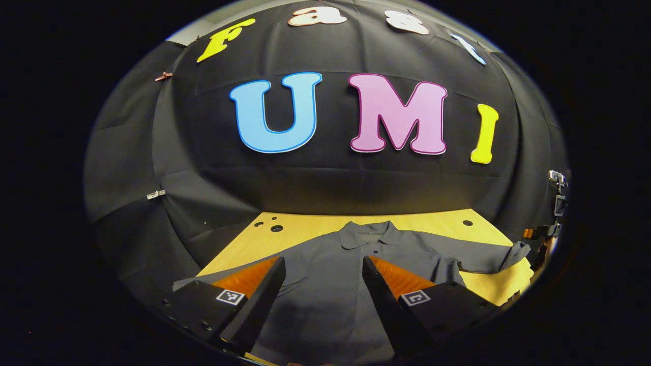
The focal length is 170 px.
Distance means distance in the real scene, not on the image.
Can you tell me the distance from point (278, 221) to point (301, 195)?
0.168 m

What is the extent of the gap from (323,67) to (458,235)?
867 millimetres

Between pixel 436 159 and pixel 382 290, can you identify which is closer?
pixel 382 290

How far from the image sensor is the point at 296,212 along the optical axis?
2.370ft

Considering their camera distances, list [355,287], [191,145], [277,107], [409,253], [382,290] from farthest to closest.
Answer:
[191,145], [277,107], [409,253], [355,287], [382,290]

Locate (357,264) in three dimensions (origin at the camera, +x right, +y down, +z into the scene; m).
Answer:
(0.089, 0.247, 0.406)

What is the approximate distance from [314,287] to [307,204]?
0.412m

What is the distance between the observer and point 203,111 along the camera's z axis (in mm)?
481

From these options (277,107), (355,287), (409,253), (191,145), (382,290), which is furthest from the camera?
(191,145)

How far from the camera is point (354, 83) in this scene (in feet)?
1.361

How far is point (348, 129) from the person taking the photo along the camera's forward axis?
0.501 m

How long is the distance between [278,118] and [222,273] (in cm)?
59.8

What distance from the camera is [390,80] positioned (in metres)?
0.393

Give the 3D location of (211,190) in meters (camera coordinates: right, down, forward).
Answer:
(-0.557, 0.017, 0.652)

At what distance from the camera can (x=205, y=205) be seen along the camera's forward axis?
632mm

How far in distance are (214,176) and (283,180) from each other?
356 millimetres

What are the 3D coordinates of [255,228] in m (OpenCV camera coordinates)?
(-0.296, 0.197, 0.623)

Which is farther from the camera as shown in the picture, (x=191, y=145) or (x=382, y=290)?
(x=191, y=145)

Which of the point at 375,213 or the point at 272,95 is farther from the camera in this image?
the point at 375,213

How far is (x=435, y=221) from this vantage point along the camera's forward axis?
59.7 centimetres

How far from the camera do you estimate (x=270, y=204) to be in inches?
27.97

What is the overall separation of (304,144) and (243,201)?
0.437m

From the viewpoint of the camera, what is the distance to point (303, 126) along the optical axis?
507 millimetres
